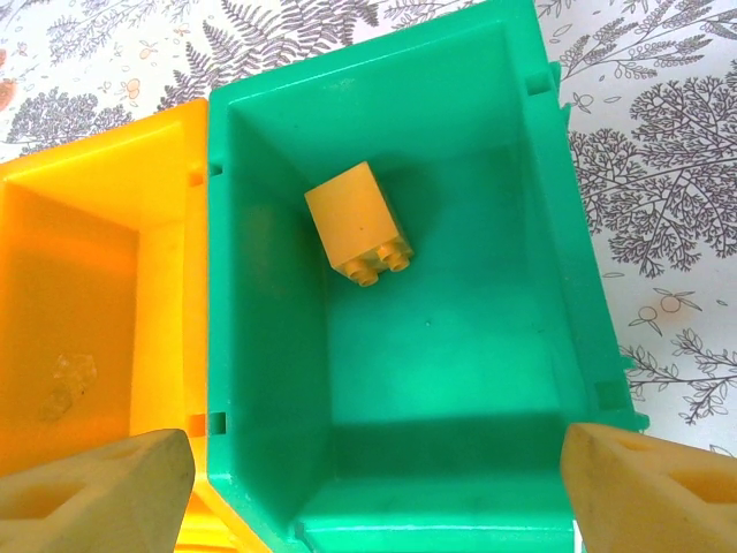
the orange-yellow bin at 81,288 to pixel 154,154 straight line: 0.090 m
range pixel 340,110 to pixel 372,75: 0.022 m
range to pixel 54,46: 0.347 m
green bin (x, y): 507,380
